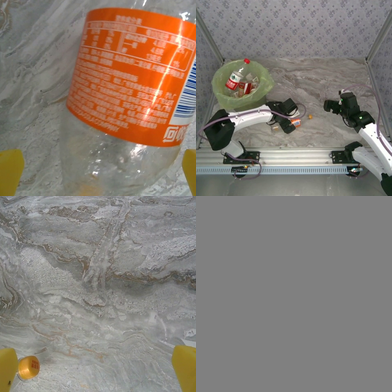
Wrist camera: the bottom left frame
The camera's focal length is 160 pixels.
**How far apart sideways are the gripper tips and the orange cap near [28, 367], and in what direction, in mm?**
It comes to 89mm left.

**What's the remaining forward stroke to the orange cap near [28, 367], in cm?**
Close to 8.4cm.

